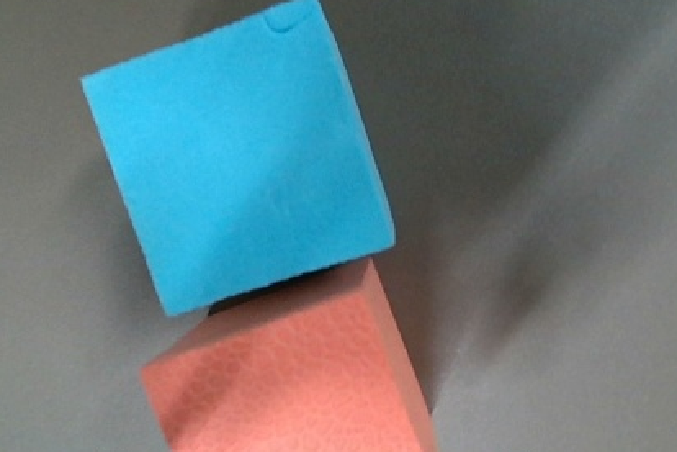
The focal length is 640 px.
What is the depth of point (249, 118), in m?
0.145
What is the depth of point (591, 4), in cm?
19.5
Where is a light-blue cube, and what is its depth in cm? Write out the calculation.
Position in the image: (233, 135)
Edge pixels: (199, 36), (284, 279)
Size in the image = √((284 − 199)² + (279 − 36)²) = 257 px
Real size ≈ 5.9 cm
Depth = focal length × real size / size in the image = 640 × 5.9 / 257 = 14.7 cm
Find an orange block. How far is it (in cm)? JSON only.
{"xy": [286, 402], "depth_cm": 15.1}
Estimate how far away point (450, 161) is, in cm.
20.2
